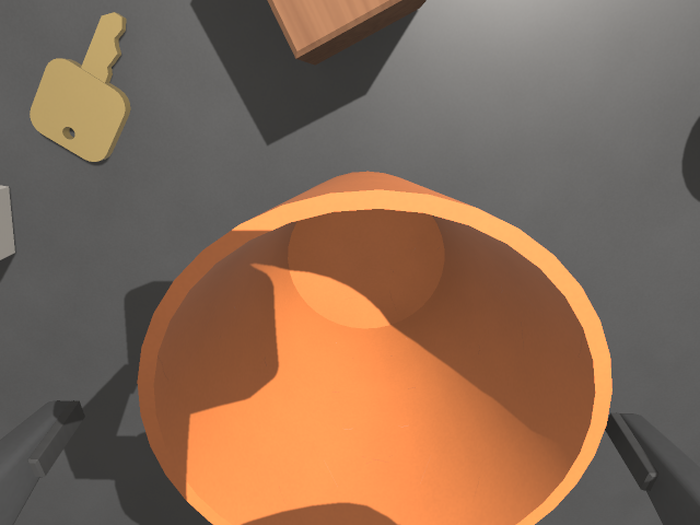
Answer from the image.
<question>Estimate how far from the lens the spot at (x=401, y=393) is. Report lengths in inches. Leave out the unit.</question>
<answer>5.6</answer>
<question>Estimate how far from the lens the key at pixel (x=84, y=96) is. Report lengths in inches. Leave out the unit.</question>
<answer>5.6</answer>
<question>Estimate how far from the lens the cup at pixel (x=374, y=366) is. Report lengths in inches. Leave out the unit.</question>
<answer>6.1</answer>
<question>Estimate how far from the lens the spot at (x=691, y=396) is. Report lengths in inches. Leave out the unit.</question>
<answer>7.3</answer>
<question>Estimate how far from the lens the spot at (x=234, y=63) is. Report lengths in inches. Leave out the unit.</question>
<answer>5.6</answer>
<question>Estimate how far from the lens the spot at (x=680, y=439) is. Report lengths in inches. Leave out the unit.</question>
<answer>7.6</answer>
